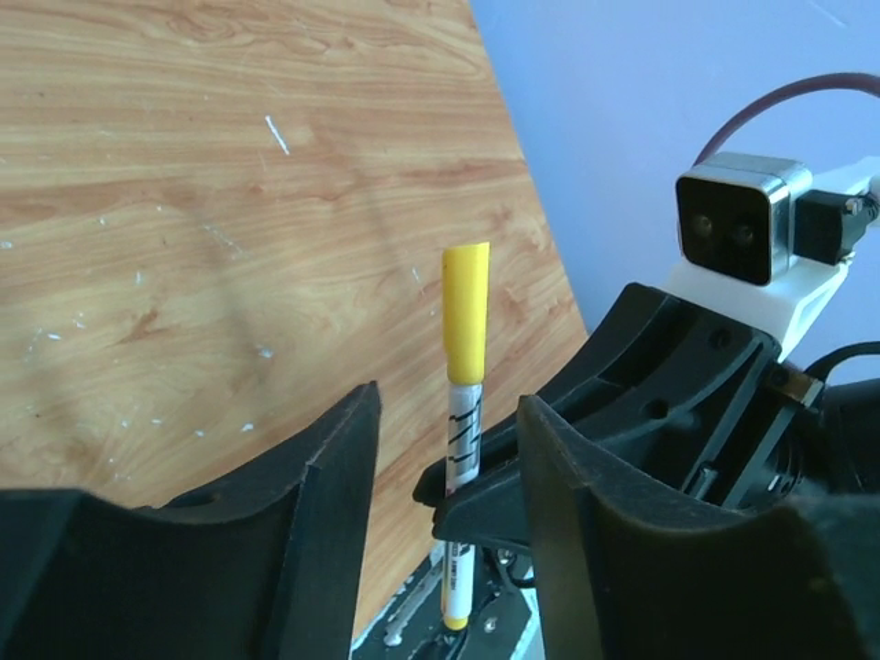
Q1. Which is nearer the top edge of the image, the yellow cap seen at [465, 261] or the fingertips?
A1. The yellow cap seen at [465, 261].

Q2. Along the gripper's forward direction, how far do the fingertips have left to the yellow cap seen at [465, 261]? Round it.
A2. 1 in.

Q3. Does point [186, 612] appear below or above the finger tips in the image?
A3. Below.

